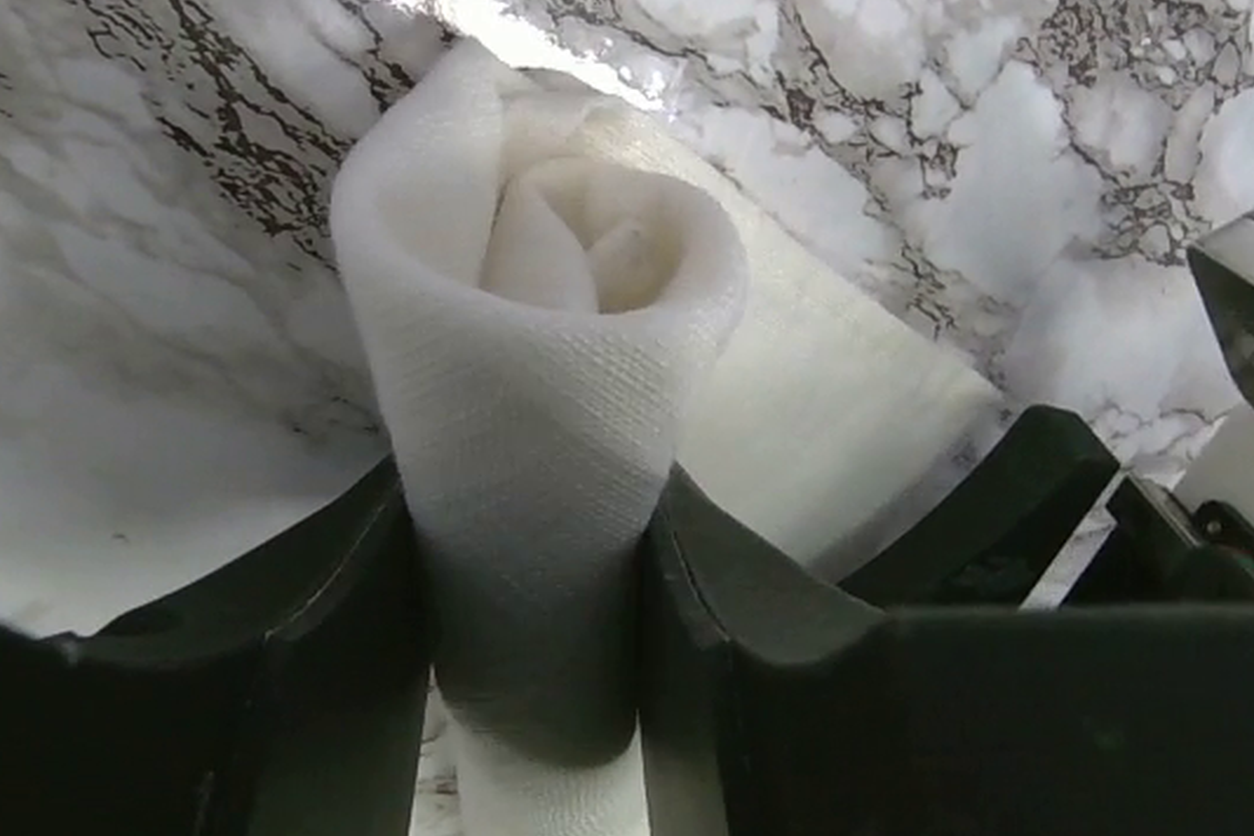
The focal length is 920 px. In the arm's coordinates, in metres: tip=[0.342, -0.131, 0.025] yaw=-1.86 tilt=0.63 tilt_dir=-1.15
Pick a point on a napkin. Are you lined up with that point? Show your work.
Napkin: pixel (531, 348)
Going straight down, the gripper lands at: (506, 421)
Gap right in the image ~ -0.017 m, after correcting for the viewing angle (in raw pixels, the point is right of the landing spot)
Gap up in the image ~ 0.041 m
Image right, in the arm's axes = (cos(yaw), sin(yaw)) = (cos(-1.86), sin(-1.86)) = (-0.285, -0.958)
Image up, in the arm's axes = (-sin(yaw), cos(yaw)) = (0.958, -0.285)
Move = gap right * image right + gap up * image up = -0.017 * (-0.285, -0.958) + 0.041 * (0.958, -0.285) = (0.044, 0.005) m
Target = tip + move = (0.342, -0.131) + (0.044, 0.005) = (0.386, -0.126) m
Distance to move = sqrt(0.044**2 + 0.005**2) = 0.044 m
Lined up (within 0.02 m)? 0.044 >= 0.02, so no
